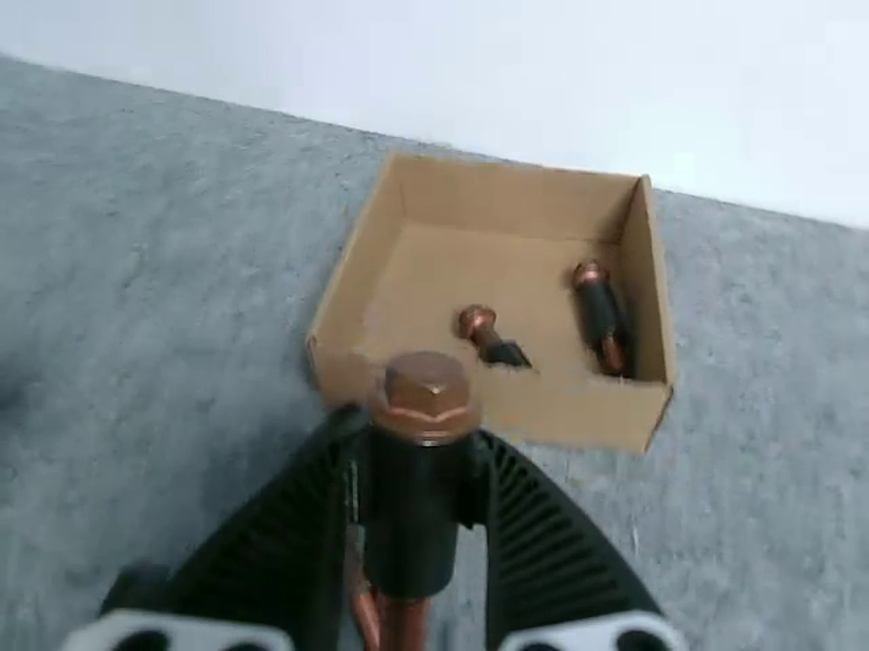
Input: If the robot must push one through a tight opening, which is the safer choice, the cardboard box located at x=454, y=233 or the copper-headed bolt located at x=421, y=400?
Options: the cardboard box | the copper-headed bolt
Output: the copper-headed bolt
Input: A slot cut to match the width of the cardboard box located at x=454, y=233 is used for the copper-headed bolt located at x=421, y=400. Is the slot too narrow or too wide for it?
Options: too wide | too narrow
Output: too wide
